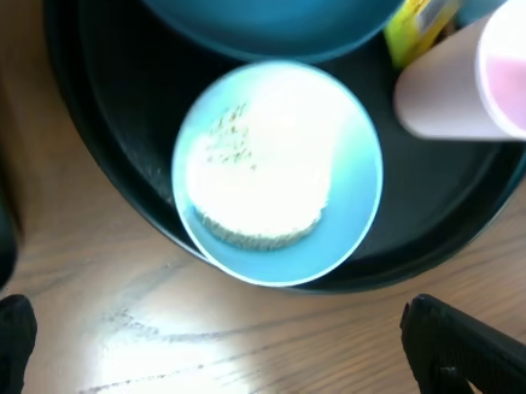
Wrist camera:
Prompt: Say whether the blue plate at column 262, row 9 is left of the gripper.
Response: no

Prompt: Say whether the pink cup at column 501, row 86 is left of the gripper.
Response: no

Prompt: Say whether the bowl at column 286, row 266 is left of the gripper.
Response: no

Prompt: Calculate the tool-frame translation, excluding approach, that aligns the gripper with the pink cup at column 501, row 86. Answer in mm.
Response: right 148 mm, then up 25 mm

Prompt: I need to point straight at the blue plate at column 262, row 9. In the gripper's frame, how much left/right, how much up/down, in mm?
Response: right 26 mm, then up 59 mm

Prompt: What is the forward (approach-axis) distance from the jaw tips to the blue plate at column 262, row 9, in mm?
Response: approximately 203 mm

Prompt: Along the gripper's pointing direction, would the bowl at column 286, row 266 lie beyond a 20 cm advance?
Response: no

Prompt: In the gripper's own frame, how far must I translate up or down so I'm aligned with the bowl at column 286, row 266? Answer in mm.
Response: down 73 mm

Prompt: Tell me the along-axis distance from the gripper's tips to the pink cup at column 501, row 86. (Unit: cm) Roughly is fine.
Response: approximately 14 cm

